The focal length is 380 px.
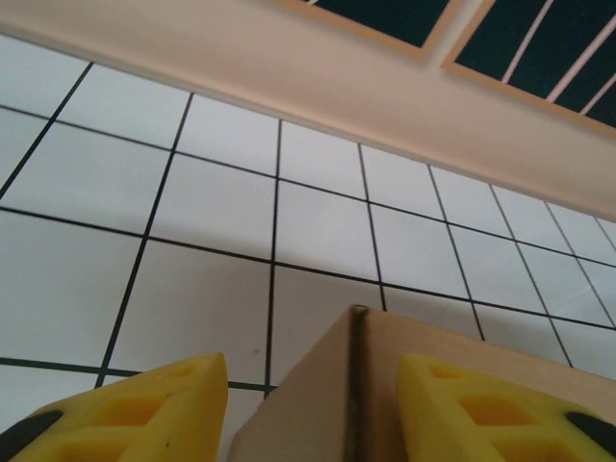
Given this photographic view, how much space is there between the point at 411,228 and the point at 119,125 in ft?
0.987

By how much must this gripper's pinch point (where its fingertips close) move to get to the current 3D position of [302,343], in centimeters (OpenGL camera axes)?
(-0.4, -4.6, -18.4)

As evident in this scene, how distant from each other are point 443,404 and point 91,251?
26.1 cm

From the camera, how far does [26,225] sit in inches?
10.11

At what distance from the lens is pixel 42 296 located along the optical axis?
0.767 feet

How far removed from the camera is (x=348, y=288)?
0.323 metres

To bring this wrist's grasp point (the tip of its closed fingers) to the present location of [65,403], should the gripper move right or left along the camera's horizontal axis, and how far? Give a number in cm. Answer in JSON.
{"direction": "left", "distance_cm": 4.4}

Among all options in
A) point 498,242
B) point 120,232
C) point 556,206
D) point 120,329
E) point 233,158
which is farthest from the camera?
point 556,206

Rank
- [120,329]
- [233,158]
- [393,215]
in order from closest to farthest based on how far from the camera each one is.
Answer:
1. [120,329]
2. [233,158]
3. [393,215]

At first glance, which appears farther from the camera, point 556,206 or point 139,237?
point 556,206

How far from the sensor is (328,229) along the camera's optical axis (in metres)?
0.357

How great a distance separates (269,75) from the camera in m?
0.438

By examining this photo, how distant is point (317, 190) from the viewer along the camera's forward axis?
385 millimetres

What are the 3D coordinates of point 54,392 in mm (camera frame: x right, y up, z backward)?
(-138, -87, -207)

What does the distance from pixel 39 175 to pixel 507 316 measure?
16.83 inches

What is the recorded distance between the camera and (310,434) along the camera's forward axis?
11.1 centimetres

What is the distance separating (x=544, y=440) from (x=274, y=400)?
4.91 inches

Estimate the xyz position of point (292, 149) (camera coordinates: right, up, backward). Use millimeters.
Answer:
(-15, 90, -410)

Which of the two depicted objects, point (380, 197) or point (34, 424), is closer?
point (34, 424)

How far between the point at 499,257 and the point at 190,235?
33.4 centimetres

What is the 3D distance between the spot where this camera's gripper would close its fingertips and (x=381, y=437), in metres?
0.022

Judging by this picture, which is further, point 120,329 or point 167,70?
point 167,70

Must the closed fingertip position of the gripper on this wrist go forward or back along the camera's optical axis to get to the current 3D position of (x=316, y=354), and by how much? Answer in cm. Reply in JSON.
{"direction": "forward", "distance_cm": 3.7}

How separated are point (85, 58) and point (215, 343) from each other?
32.7 cm

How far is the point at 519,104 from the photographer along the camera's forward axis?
1.546 feet

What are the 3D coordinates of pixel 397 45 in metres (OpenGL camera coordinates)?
(0.101, 0.206, -0.415)

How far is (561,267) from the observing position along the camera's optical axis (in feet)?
1.508
